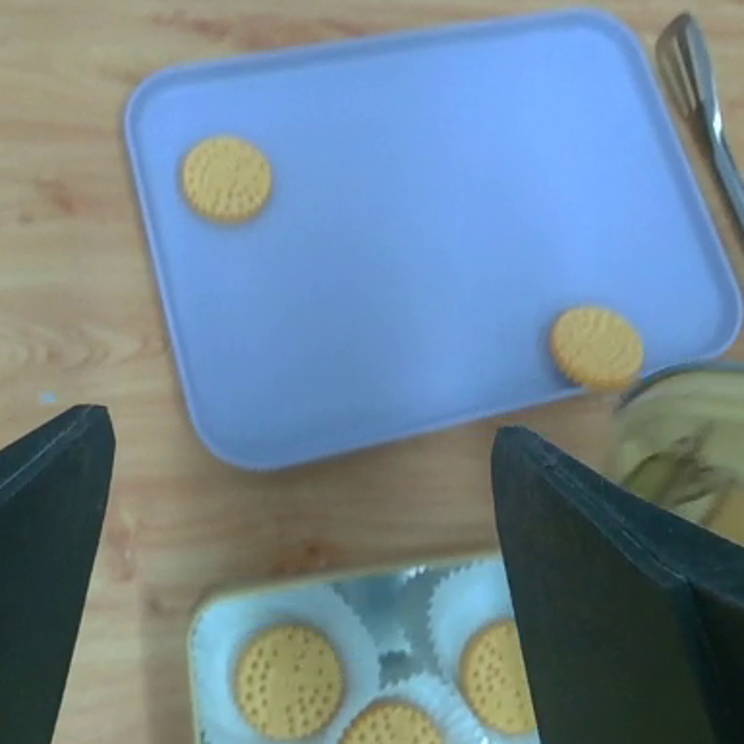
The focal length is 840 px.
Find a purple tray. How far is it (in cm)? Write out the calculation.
Pixel: (435, 228)
Edges: (159, 284), (686, 158)
Apparent size = sqrt((686 - 159)^2 + (284 - 158)^2) = 542 px
Actual size: about 31.1 cm
Depth = focal length * actual size / apparent size = 840 * 31.1 / 542 = 48.2 cm
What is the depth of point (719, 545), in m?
0.090
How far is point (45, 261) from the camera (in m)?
0.422
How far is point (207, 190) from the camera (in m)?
0.434
